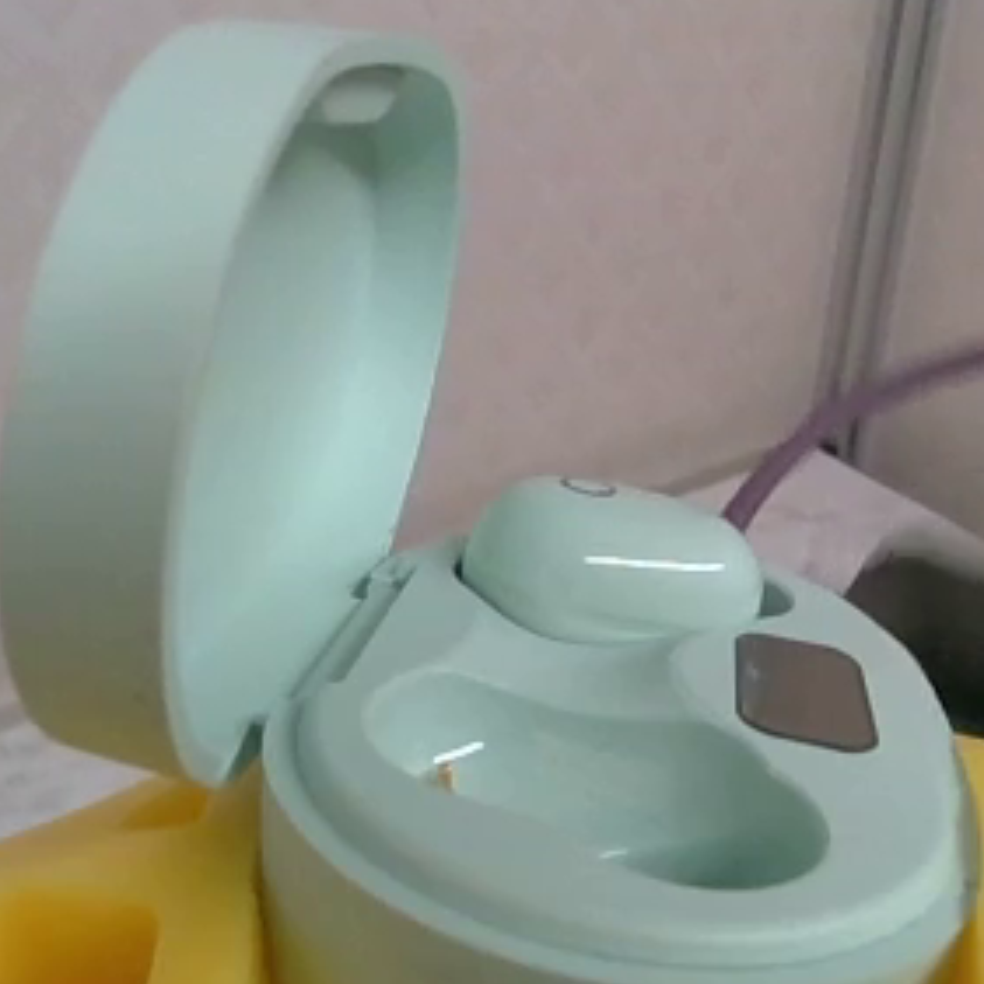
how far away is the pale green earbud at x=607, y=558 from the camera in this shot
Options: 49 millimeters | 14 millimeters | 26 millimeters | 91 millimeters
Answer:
91 millimeters
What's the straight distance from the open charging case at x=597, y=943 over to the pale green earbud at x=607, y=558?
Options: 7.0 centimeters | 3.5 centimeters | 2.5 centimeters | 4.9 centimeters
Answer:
3.5 centimeters
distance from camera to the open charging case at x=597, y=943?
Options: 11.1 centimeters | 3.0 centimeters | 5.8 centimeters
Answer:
5.8 centimeters
